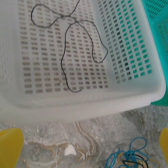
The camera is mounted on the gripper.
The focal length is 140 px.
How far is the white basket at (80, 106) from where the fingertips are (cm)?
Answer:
It's 5.3 cm.
